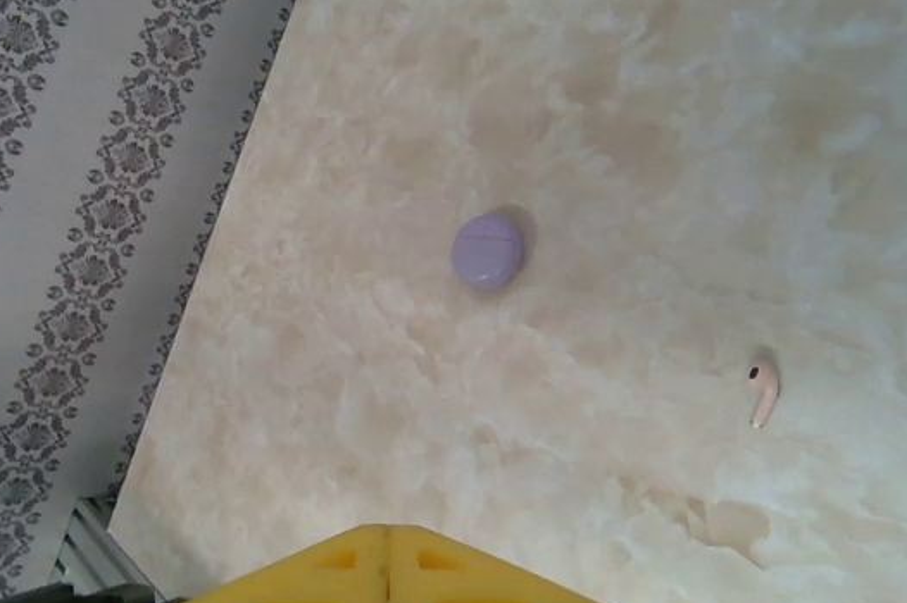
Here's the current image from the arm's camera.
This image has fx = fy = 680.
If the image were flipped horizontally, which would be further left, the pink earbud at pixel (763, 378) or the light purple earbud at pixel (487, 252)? the pink earbud
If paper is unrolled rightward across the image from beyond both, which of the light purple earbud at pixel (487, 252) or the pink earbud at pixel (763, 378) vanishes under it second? the pink earbud
